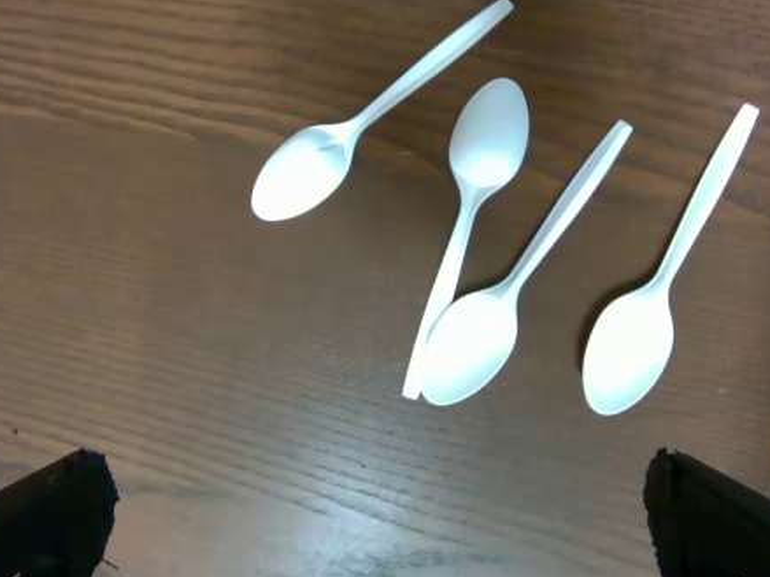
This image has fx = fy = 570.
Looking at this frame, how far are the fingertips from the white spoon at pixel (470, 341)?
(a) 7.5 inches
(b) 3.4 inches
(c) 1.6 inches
a

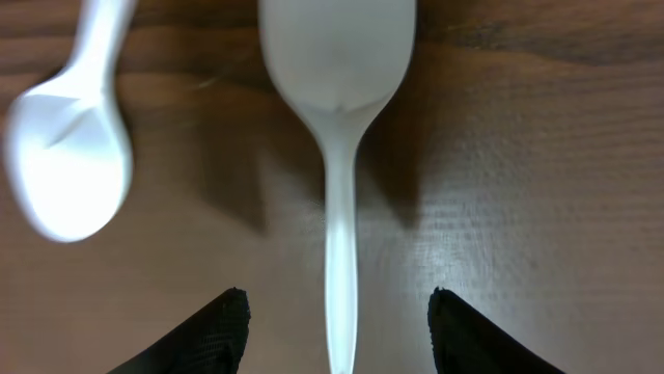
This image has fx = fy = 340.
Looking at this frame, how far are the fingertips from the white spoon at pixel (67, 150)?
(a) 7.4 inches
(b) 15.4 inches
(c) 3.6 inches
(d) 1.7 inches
c

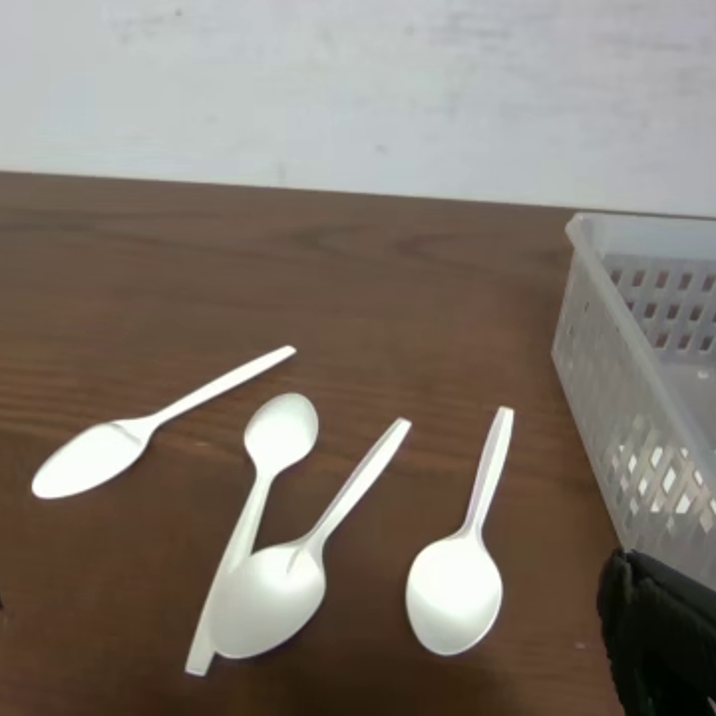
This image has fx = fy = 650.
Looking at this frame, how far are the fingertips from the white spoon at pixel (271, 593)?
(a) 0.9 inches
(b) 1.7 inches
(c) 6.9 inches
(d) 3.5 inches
c

